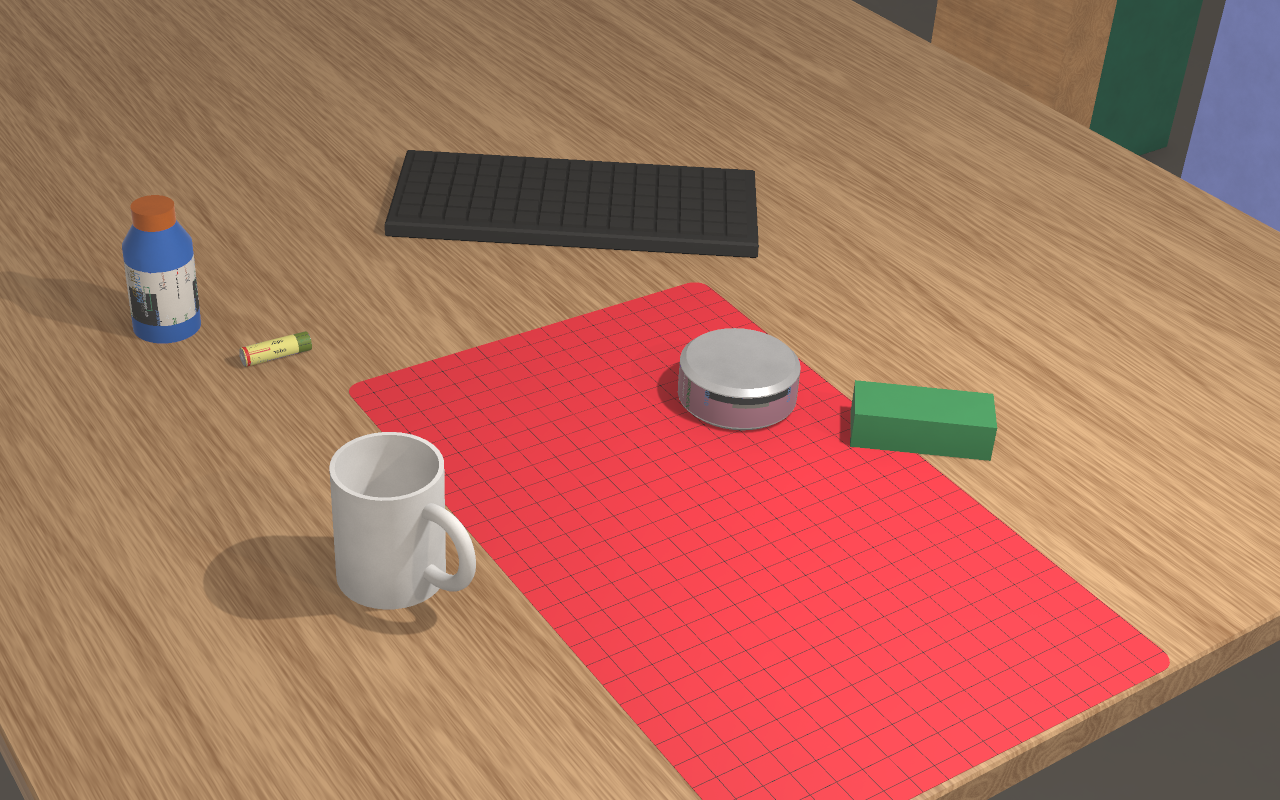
Query: What depth would a depth sensor at the camera report for the keyboard seen at (575, 204)?
Result: 1.44 m
Query: Distance, the can seen at (738, 379) to the block seen at (923, 420)?
Result: 0.13 m
Query: Give me the range from the camera to the mug seen at (394, 531).
Result: 1.02 m
Query: Say the depth of the block seen at (923, 420).
Result: 1.19 m
Query: Does the can seen at (738, 379) sit beyond the 0.77 m mark from the camera? Return a boolean.
Result: true
Query: So how far away from us is point (456, 186) in this picture?
Result: 1.46 m
Query: Please determine how far apart the mug seen at (394, 531) and the keyboard seen at (575, 204) are.
Result: 0.49 m
